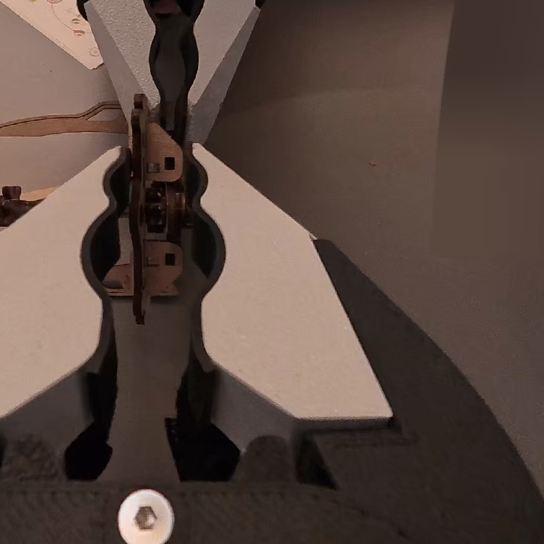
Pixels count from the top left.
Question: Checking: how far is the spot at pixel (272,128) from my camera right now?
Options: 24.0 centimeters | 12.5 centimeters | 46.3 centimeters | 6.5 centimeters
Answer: 24.0 centimeters

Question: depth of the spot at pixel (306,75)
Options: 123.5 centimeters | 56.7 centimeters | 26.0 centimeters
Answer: 26.0 centimeters

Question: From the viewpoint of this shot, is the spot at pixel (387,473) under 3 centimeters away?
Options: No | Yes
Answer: No

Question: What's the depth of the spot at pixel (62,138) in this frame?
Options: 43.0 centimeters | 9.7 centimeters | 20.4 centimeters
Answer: 20.4 centimeters

